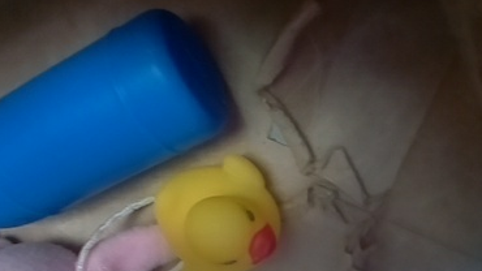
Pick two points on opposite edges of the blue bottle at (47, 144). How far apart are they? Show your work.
Real size ≈ 3.2 cm
Opposite edges: (18, 88), (78, 202)
Size in the image = sqrt((78 - 18)^2 + (202 - 88)^2) = 129 px
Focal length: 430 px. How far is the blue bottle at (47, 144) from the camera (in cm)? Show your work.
Depth = focal length * real size / size in the image = 430 * 3.2 / 129 = 10.7 cm
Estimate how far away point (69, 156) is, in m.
0.101
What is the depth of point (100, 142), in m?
0.100
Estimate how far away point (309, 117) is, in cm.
12.1
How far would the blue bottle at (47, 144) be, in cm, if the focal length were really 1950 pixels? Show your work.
Depth = focal length * real size / size in the image = 1950 * 3.2 / 129 = 48.4 cm
